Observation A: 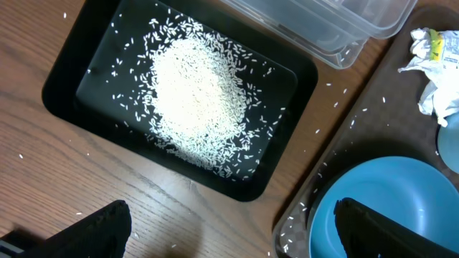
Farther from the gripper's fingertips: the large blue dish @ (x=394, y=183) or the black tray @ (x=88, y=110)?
large blue dish
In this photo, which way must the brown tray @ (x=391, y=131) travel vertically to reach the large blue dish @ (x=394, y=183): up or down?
down
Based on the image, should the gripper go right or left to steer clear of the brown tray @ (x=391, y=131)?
left
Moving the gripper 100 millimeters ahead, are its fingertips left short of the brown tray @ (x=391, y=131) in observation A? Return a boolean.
true
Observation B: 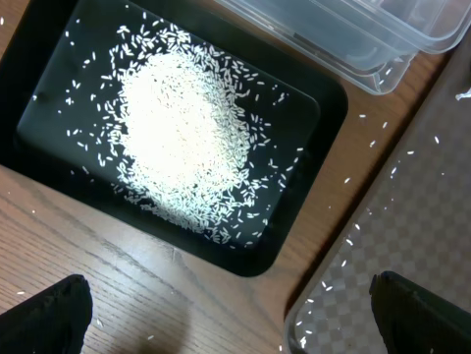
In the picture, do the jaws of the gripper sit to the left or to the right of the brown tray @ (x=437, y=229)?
left
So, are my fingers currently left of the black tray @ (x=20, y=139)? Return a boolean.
false
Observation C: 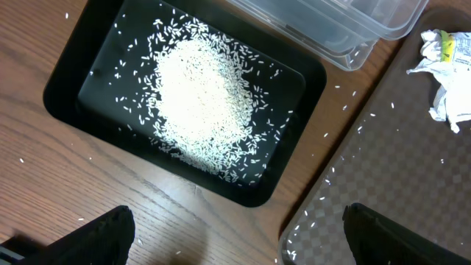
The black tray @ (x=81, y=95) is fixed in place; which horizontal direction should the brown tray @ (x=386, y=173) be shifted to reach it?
left
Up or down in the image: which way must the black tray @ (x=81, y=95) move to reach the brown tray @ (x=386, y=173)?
down
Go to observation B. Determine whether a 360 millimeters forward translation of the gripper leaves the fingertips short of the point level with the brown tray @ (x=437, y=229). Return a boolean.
false
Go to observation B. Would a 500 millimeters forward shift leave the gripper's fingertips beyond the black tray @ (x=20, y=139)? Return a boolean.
true
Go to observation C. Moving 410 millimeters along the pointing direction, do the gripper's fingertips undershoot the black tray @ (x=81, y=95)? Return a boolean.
false
